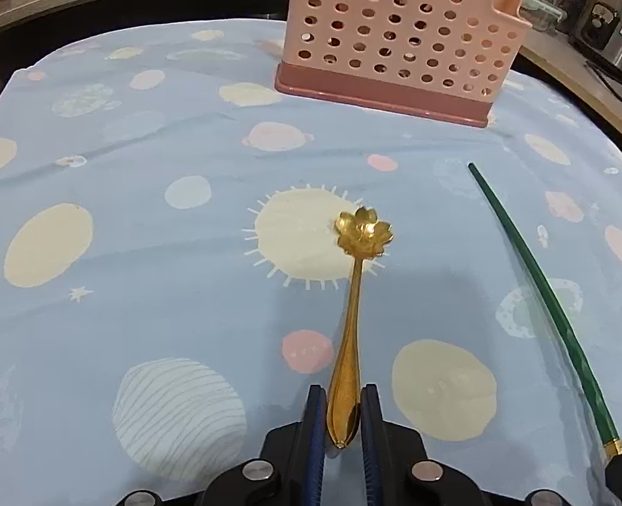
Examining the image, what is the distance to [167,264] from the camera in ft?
0.543

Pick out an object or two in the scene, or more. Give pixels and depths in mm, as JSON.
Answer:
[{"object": "blue planet-print cloth", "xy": [120, 277], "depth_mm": 158}, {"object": "chopstick", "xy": [556, 309], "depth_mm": 176}, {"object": "gold spoon", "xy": [355, 314], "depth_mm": 161}]

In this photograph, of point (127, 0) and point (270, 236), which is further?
point (127, 0)

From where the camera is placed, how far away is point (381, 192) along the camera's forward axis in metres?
0.218

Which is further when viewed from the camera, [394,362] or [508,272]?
[508,272]

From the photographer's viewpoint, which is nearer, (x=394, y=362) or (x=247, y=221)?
(x=394, y=362)

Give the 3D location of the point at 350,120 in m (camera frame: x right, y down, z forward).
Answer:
(0.027, -0.096, 0.269)

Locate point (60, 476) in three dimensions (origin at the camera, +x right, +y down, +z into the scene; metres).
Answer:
(-0.092, 0.075, 0.100)

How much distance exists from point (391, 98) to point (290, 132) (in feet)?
0.317

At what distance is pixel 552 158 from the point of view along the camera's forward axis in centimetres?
29.5

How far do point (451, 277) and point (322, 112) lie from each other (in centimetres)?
15.6

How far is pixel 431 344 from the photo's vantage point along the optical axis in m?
0.157

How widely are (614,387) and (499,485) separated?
0.097 m

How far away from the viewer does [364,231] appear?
18.7cm

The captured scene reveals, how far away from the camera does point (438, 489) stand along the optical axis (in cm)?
6.6

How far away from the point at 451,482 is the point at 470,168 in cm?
23.0

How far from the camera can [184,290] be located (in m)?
0.158

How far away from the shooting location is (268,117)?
25.5cm
